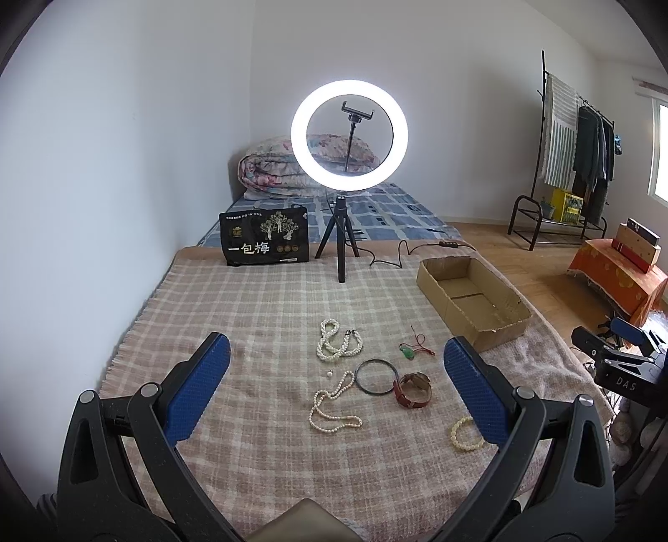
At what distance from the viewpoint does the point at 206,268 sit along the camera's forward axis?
647mm

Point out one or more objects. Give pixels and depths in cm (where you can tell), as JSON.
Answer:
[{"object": "thin bangle", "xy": [375, 376]}, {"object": "checked blanket", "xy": [259, 300], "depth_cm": 54.3}, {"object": "pearl necklace", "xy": [336, 421]}]

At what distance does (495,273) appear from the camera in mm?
646

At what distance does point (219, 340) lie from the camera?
10.0cm

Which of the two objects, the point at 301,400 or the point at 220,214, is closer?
the point at 301,400

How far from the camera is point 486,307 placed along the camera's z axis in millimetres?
519

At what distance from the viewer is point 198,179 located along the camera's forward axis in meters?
0.816

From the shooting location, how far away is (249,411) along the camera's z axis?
314 millimetres

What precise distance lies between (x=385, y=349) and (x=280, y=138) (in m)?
1.252

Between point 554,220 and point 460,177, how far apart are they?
3.172 ft

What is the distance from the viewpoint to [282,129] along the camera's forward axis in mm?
1564

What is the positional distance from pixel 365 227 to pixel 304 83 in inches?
47.04

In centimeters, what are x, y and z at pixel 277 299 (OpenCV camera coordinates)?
(-12.6, 8.0, 54.8)

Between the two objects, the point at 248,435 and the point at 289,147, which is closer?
the point at 248,435

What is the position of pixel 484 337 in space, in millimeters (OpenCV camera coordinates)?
(260, 129, 380)

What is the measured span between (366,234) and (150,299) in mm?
718

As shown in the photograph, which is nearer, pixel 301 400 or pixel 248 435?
pixel 248 435

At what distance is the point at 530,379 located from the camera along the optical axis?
1.062 ft
